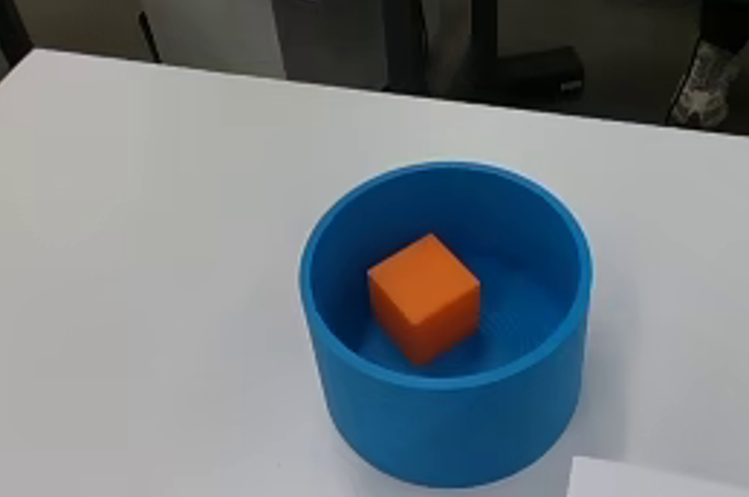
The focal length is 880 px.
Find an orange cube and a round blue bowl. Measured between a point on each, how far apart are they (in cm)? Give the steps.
Orange cube: at (426, 296), depth ≈ 54.1 cm
Round blue bowl: at (348, 379), depth ≈ 46.4 cm
Difference in the image plane ≈ 5.3 cm
Depth difference = 54.1 - 46.4 = 7.7 cm
Straight-line distance = √(difference in the image plane² + depth difference²) = √(5.3² + 7.7²) = 9.3 cm
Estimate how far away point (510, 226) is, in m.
0.563
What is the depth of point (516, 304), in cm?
58.1
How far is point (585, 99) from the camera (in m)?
2.079
